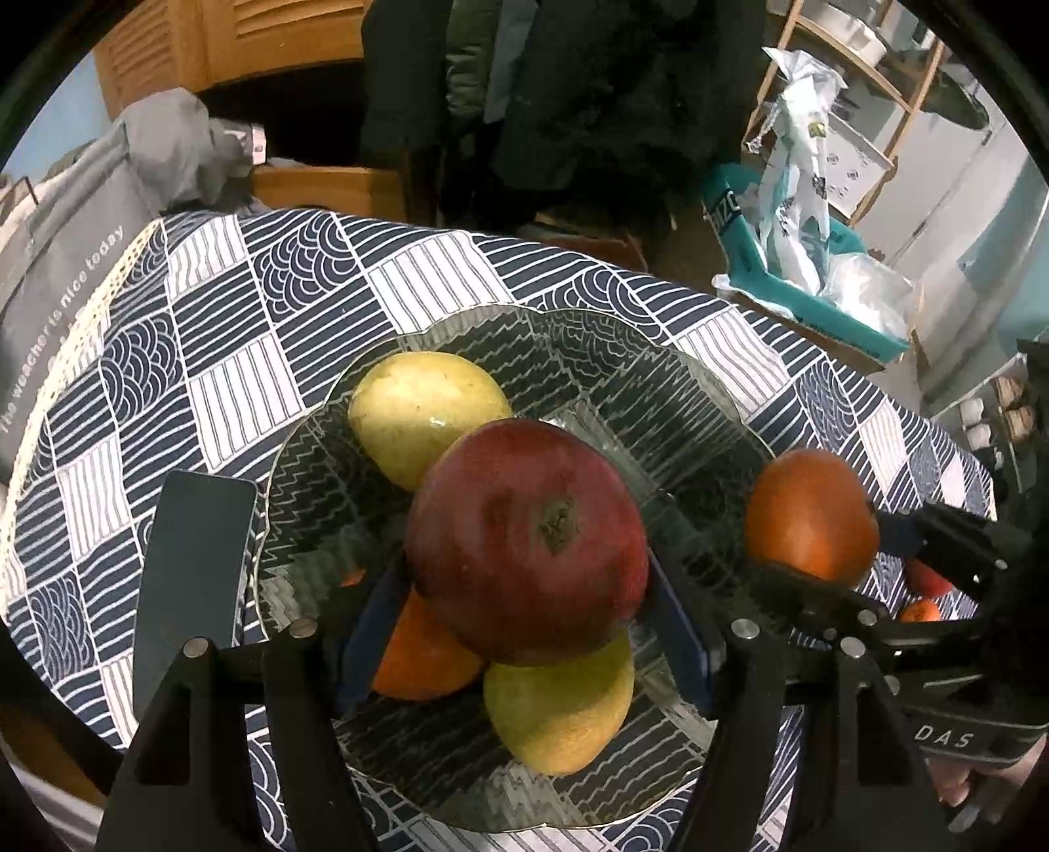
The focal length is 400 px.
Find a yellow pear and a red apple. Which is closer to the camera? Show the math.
Yellow pear: pixel (555, 717), depth ~ 12.0 cm
Red apple: pixel (526, 548), depth ~ 8.6 cm
Compare the depths: 8.6 < 12.0
Closer: red apple
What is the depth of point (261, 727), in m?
0.133
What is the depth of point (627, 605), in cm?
9.3
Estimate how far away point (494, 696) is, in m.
0.128
